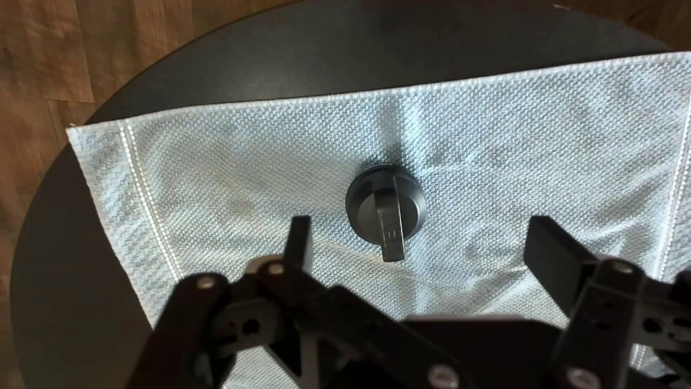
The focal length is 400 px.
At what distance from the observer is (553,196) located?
1.340ft

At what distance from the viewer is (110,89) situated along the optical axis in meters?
1.073

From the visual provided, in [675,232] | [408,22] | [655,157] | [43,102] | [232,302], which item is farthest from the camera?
[43,102]

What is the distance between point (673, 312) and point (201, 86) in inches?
14.89

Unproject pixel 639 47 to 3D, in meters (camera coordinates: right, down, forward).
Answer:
(0.259, -0.132, 0.352)

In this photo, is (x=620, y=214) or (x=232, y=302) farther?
(x=620, y=214)

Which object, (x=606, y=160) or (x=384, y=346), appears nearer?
(x=384, y=346)

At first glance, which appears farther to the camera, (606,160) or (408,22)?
(606,160)

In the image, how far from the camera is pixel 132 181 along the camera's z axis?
415 millimetres

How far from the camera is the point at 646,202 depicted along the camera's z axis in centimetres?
40.8

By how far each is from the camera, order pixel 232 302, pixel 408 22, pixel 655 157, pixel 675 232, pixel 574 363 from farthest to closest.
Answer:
pixel 675 232, pixel 655 157, pixel 408 22, pixel 232 302, pixel 574 363

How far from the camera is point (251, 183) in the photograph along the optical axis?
0.410 meters

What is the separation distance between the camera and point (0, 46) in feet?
3.383

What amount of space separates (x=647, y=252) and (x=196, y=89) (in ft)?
1.655

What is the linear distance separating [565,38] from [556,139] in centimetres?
9.1

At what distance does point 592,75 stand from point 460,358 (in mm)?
368

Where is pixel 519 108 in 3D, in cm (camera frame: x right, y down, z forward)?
(16.1, -8.1, 37.2)

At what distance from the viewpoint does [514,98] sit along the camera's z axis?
1.207 ft

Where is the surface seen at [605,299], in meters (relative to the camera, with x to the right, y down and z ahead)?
(0.062, 0.025, 0.095)

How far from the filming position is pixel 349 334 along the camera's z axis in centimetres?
8.3

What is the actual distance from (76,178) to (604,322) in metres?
0.479

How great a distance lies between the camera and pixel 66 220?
44.0cm

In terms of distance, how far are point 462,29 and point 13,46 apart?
47.50 inches
